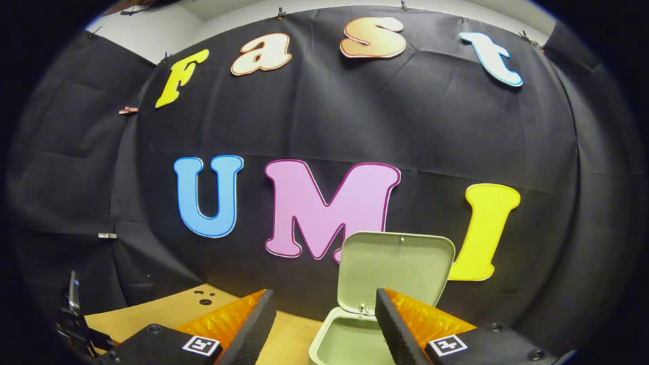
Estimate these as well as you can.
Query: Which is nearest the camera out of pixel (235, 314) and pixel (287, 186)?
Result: pixel (235, 314)
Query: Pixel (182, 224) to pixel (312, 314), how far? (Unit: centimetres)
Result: 59.6
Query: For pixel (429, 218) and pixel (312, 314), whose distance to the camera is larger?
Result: pixel (312, 314)
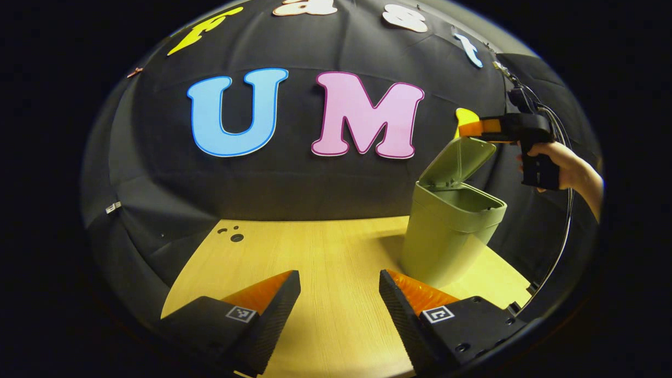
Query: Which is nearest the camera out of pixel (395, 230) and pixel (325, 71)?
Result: pixel (325, 71)
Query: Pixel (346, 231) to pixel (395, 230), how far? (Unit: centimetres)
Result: 19.4
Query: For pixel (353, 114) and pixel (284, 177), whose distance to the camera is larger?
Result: pixel (284, 177)
